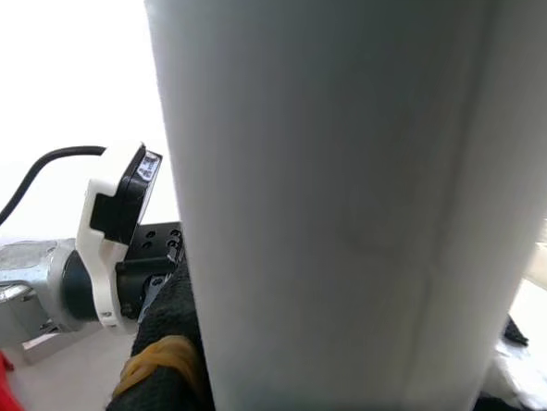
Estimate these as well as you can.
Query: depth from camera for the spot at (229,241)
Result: 54 mm
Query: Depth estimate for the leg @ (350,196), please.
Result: 45 mm
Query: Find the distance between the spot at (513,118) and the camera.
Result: 42 mm
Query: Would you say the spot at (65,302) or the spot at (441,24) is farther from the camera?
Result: the spot at (65,302)
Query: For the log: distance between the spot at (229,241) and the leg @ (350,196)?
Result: 19 mm
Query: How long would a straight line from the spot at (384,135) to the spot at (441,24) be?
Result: 12 mm
